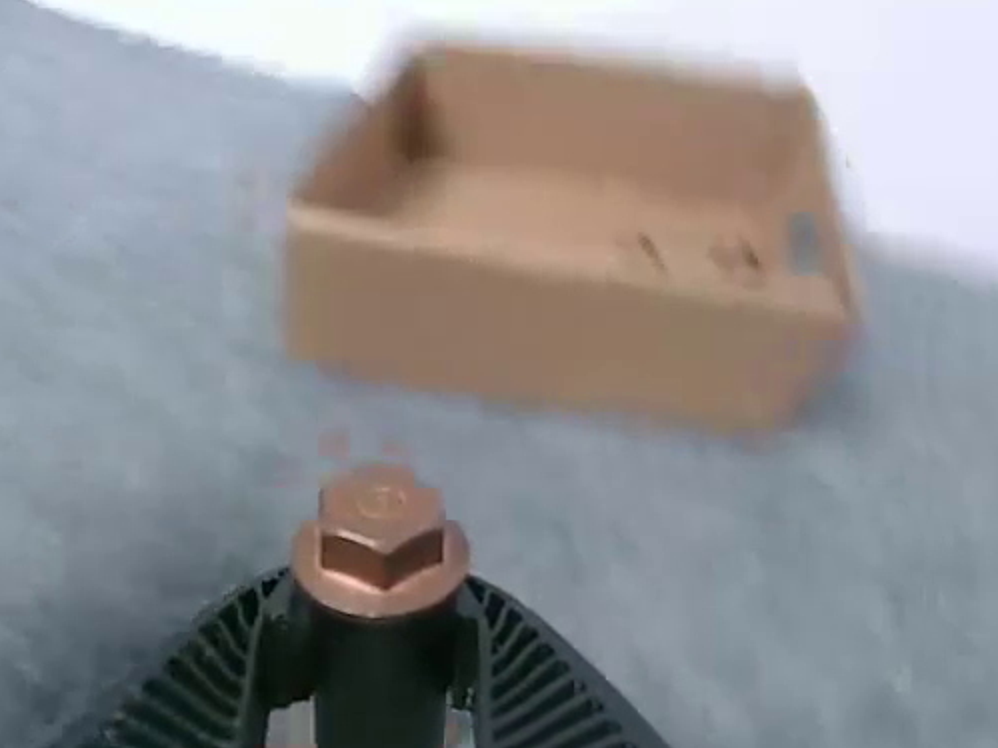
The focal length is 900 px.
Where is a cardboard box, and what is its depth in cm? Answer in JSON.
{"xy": [531, 229], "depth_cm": 42.7}
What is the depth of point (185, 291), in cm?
37.7
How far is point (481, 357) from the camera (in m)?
0.325
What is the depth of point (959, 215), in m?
0.419
